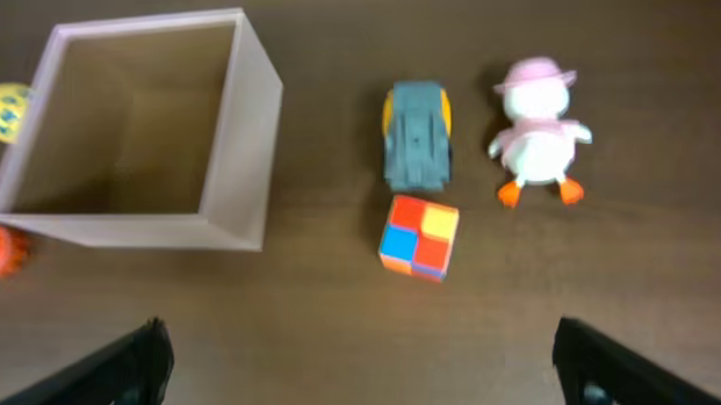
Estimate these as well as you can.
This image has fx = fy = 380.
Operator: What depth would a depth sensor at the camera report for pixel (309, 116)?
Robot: Roughly 39.3 cm.
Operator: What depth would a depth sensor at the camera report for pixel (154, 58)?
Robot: Roughly 37.2 cm.
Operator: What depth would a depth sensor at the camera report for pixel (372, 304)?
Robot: Roughly 32.1 cm.
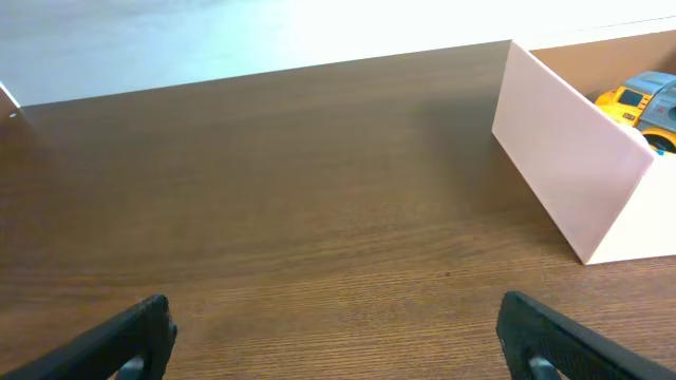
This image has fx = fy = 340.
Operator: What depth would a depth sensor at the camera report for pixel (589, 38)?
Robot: Roughly 32.6 cm.
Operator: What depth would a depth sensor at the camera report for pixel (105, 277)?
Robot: Roughly 30.1 cm.
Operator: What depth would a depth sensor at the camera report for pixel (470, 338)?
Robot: Roughly 22.7 cm.
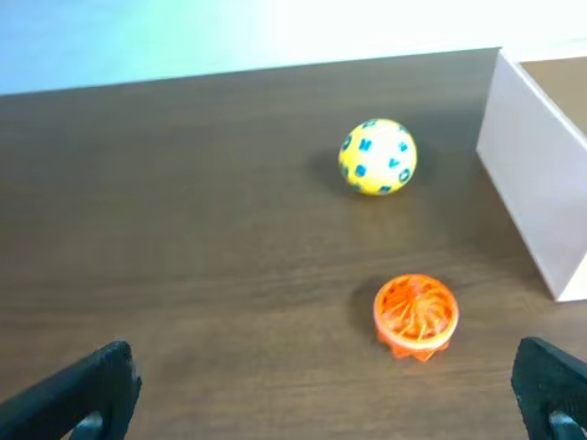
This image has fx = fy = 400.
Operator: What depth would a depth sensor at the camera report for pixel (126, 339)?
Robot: Roughly 28.9 cm.
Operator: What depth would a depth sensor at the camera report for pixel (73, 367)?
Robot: Roughly 8.1 cm.
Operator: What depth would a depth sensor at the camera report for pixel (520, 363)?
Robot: Roughly 8.9 cm.
